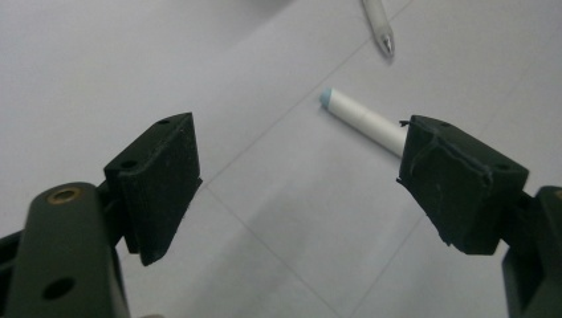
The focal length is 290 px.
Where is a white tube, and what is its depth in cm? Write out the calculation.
Location: (369, 122)
Endpoints: (359, 129), (370, 111)
Size in pixels = √((370 − 359)² + (129 − 111)²) = 21 px
Actual size ≈ 1.1 cm
Distance = focal length × actual size ÷ size in pixels = 290 × 1.1 ÷ 21 = 15.2 cm
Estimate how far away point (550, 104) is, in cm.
16.6
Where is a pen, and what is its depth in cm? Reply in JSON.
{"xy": [375, 15], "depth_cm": 21.1}
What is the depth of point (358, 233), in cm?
13.7
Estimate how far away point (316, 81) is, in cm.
18.5
